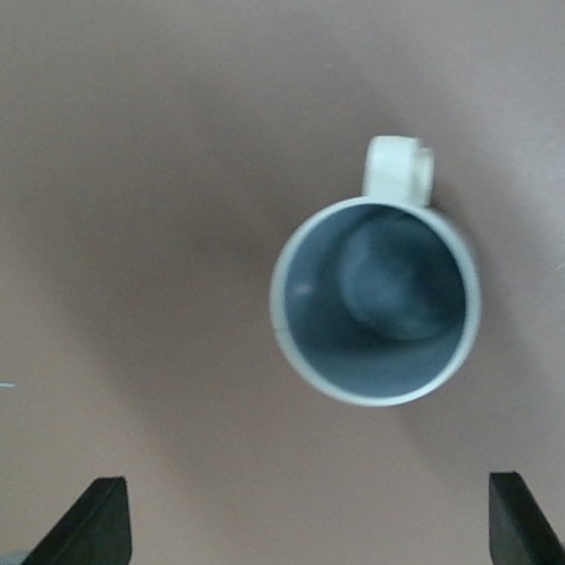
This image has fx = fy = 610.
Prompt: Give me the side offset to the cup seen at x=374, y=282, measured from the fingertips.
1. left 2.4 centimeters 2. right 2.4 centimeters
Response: 2

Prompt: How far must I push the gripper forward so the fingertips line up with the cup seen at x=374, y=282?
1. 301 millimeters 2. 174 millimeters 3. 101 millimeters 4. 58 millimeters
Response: 2

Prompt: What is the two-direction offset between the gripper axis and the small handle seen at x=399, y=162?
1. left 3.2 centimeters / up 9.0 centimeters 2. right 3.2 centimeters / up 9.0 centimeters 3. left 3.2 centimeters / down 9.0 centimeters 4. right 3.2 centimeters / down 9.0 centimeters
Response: 2

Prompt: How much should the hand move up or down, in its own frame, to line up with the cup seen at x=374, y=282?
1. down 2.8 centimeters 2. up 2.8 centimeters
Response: 2

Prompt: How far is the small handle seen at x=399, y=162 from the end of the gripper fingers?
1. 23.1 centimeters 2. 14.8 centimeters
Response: 2

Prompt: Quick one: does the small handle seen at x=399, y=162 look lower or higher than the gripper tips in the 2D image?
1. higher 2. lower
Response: 1

